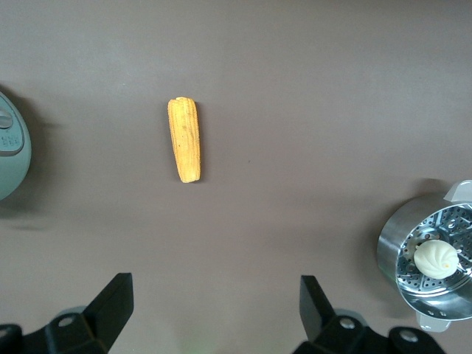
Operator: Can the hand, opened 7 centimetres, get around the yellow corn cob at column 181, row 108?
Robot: Yes
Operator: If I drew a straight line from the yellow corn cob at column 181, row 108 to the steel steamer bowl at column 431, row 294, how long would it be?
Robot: About 65.2 centimetres
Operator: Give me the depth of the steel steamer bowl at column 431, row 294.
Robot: About 61.3 centimetres
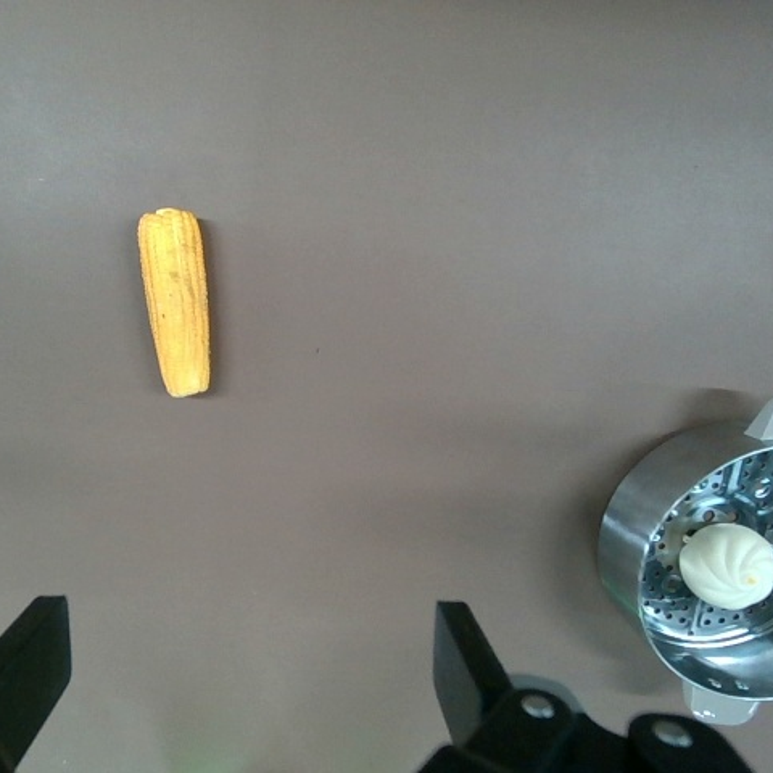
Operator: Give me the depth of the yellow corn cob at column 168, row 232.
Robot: About 49.8 centimetres
